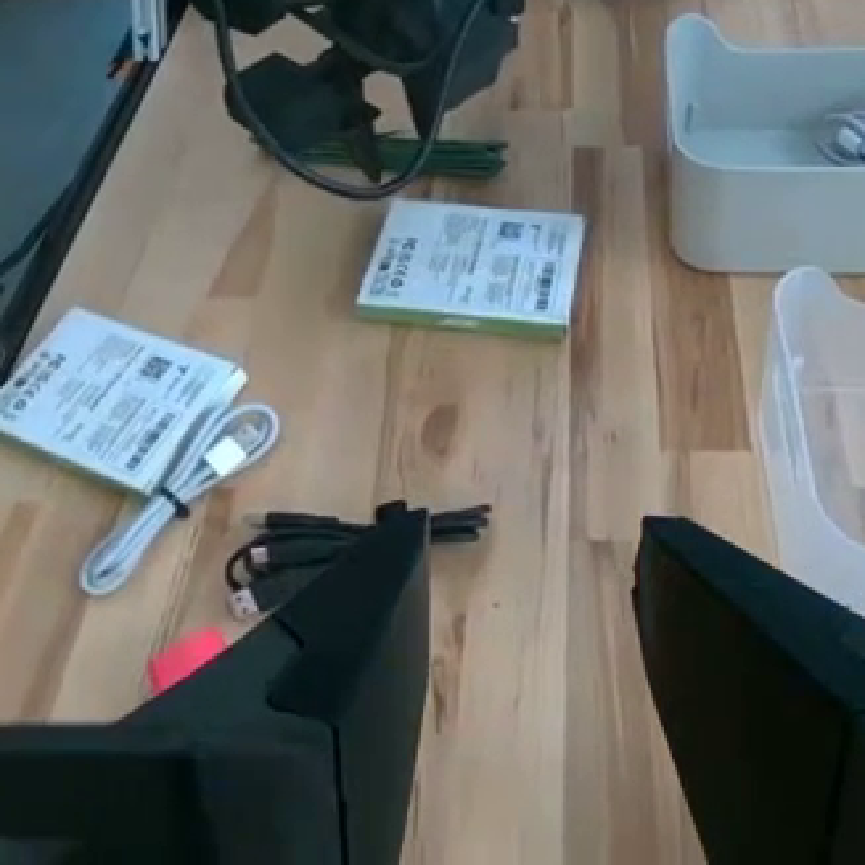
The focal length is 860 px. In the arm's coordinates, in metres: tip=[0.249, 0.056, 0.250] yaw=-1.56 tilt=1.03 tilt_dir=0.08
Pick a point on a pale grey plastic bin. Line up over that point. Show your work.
Pale grey plastic bin: at (776, 212)
Where the gripper would land: below the picture
Offset right in the picture ≈ 0.128 m
Offset up in the picture ≈ 0.292 m
Picture right, in the arm's axes = (cos(yaw), sin(yaw)) = (cos(-1.56), sin(-1.56)) = (0.011, -1.000)
Picture up, in the arm's axes = (-sin(yaw), cos(yaw)) = (1.000, 0.011)
Move = offset right * picture right + offset up * picture up = 0.128 * (0.011, -1.000) + 0.292 * (1.000, 0.011) = (0.293, -0.125) m
Goal = tip + move = (0.249, 0.056) + (0.293, -0.125) = (0.542, -0.069) m
Distance to move = sqrt(0.293^2 + (-0.125)^2) = 0.319 m
Already lined up (within 0.02 m)? 0.319 >= 0.02, so no
